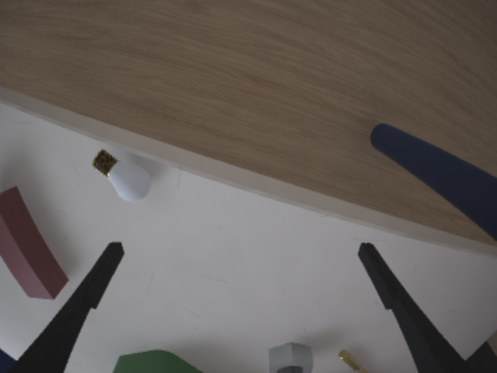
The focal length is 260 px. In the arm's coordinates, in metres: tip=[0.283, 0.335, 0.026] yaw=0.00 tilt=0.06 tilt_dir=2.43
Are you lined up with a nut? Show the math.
Nut: at (290, 358)
Spot straight below the gripper: (246, 192)
Gap right in the image: about 0.039 m
Gap up in the image: about -0.147 m
Image right, in the arm's axes = (cos(yaw), sin(yaw)) = (cos(0.00), sin(0.00)) = (1.000, 0.000)
Image up, in the arm's axes = (-sin(yaw), cos(yaw)) = (0.000, 1.000)
Move = gap right * image right + gap up * image up = 0.039 * (1.000, 0.000) + (-0.147) * (0.000, 1.000) = (0.039, -0.147) m
Goal = tip + move = (0.283, 0.335) + (0.039, -0.147) = (0.322, 0.188) m
Distance to move = sqrt(0.039^2 + (-0.147)^2) = 0.152 m
Lined up (within 0.02 m)? 0.152 >= 0.02, so no
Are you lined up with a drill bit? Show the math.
Drill bit: at (354, 365)
Spot straight below the gripper: (246, 192)
Gap right in the image: about 0.111 m
Gap up in the image: about -0.193 m
Image right, in the arm's axes = (cos(yaw), sin(yaw)) = (cos(0.00), sin(0.00)) = (1.000, 0.000)
Image up, in the arm's axes = (-sin(yaw), cos(yaw)) = (0.000, 1.000)
Move = gap right * image right + gap up * image up = 0.111 * (1.000, 0.000) + (-0.193) * (0.000, 1.000) = (0.111, -0.193) m
Goal = tip + move = (0.283, 0.335) + (0.111, -0.193) = (0.394, 0.142) m
Distance to move = sqrt(0.111^2 + (-0.193)^2) = 0.223 m
Lined up (within 0.02 m)? 0.223 >= 0.02, so no
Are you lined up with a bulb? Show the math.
Bulb: at (123, 176)
Spot straight below the gripper: (246, 192)
Gap right in the image: about -0.063 m
Gap up in the image: about 0.014 m
Image right, in the arm's axes = (cos(yaw), sin(yaw)) = (cos(0.00), sin(0.00)) = (1.000, 0.000)
Image up, in the arm's axes = (-sin(yaw), cos(yaw)) = (0.000, 1.000)
Move = gap right * image right + gap up * image up = -0.063 * (1.000, 0.000) + 0.014 * (0.000, 1.000) = (-0.063, 0.014) m
Goal = tip + move = (0.283, 0.335) + (-0.063, 0.014) = (0.220, 0.349) m
Distance to move = sqrt((-0.063)^2 + 0.014^2) = 0.065 m
Lined up (within 0.02 m)? 0.065 >= 0.02, so no
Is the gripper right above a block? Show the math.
Block: at (21, 244)
Spot straight below the gripper: (246, 192)
Gap right in the image: about -0.170 m
Gap up in the image: about -0.045 m
Image right, in the arm's axes = (cos(yaw), sin(yaw)) = (cos(0.00), sin(0.00)) = (1.000, 0.000)
Image up, in the arm's axes = (-sin(yaw), cos(yaw)) = (0.000, 1.000)
Move = gap right * image right + gap up * image up = -0.170 * (1.000, 0.000) + (-0.045) * (0.000, 1.000) = (-0.170, -0.045) m
Goal = tip + move = (0.283, 0.335) + (-0.170, -0.045) = (0.113, 0.290) m
Distance to move = sqrt((-0.170)^2 + (-0.045)^2) = 0.176 m
Lined up (within 0.02 m)? 0.176 >= 0.02, so no
